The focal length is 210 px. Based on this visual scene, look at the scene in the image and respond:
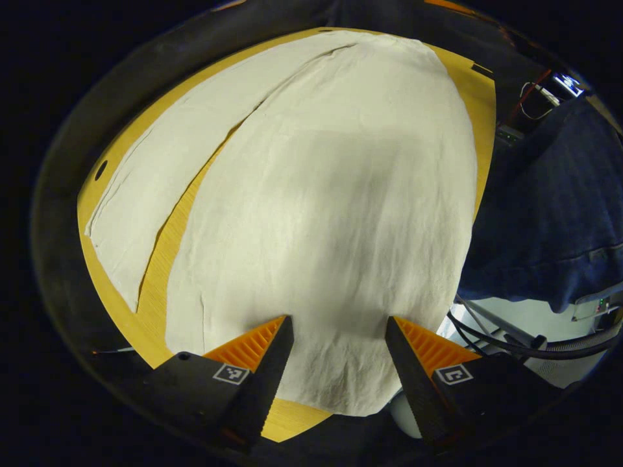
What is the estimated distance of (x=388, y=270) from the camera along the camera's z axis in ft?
0.470

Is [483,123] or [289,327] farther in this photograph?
[483,123]

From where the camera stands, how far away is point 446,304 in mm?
132

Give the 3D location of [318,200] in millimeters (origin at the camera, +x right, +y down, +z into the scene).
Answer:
(5, -29, 160)

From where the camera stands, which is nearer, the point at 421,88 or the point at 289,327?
the point at 289,327

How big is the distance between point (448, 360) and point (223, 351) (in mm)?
122

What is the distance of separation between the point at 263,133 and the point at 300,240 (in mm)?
131

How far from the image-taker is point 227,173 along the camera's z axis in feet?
0.582

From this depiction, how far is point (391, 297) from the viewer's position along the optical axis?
5.46 inches

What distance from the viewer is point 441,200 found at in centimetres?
14.9

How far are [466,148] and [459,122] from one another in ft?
0.170

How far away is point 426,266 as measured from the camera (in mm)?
140

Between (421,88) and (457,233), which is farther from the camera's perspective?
(421,88)

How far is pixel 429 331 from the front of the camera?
0.342 ft

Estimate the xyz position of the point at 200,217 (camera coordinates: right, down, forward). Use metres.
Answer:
(-0.102, -0.017, 0.172)

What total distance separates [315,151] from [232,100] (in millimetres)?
170

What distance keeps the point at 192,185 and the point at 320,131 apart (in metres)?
0.143

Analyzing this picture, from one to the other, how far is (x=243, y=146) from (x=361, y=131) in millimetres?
116

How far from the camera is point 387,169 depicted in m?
0.160

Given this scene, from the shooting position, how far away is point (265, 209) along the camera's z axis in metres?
0.164

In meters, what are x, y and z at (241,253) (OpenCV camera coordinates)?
(-0.057, 0.018, 0.159)
